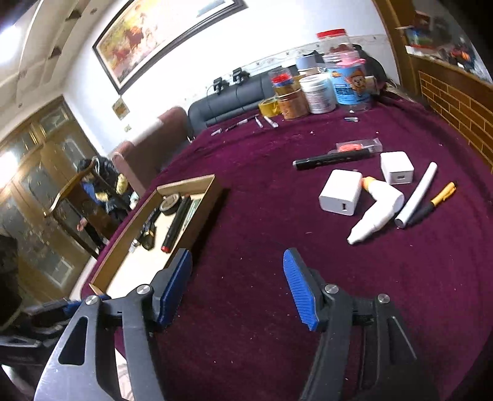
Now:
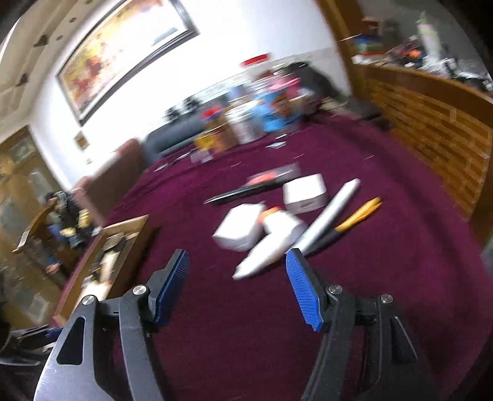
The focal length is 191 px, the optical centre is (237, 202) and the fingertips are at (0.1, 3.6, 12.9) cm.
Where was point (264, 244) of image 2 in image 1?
[373, 210]
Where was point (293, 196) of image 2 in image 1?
[389, 167]
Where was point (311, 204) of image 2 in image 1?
[403, 177]
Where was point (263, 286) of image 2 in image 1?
[373, 252]
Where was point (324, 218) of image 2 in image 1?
[417, 193]
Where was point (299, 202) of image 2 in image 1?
[396, 173]
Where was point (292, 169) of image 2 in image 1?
[375, 143]
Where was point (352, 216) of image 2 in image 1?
[437, 196]
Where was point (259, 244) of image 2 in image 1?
[367, 210]
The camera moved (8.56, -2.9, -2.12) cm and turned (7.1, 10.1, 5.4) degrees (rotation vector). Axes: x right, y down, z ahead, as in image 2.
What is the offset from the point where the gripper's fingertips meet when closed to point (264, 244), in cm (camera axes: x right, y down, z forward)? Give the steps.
In image 1: (373, 210)
Lens distortion: too large to triangulate
Depth ≈ 21.3 cm
Right of the camera ≈ 3.2 cm
Down from the camera ≈ 4.8 cm
From the fingertips = (right, down, depth) − fingertips = (3.2, 4.8, 21.3) − (0.1, 3.6, 12.9) = (3.1, 1.2, 8.4) cm
Is that point where the fingertips would close? no
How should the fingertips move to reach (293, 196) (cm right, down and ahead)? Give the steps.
In image 1: (389, 167)
Lens distortion: too large to triangulate
Depth ≈ 24.9 cm
Right of the camera ≈ 7.6 cm
Down from the camera ≈ -0.8 cm
From the fingertips = (right, down, depth) − fingertips = (7.6, -0.8, 24.9) − (0.1, 3.6, 12.9) = (7.5, -4.4, 12.0) cm
Is that point where the fingertips would close? no
